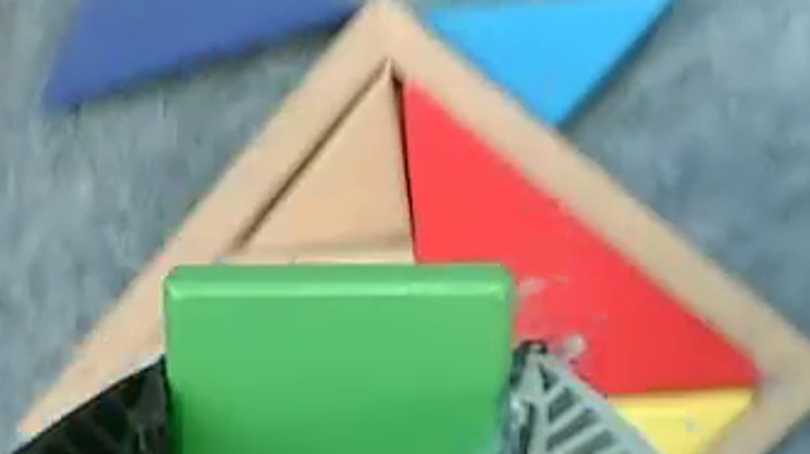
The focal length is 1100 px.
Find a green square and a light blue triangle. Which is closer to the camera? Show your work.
Green square: pixel (335, 428), depth: about 12.3 cm
Light blue triangle: pixel (564, 40), depth: about 20.3 cm
Comparison: 12.3 < 20.3
Closer to the camera: green square
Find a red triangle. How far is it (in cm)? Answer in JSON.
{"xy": [547, 264], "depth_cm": 21.4}
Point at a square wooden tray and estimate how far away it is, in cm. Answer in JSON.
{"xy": [208, 223], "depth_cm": 21.8}
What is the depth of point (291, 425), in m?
0.12
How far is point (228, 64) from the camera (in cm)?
21.8
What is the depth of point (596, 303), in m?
0.21
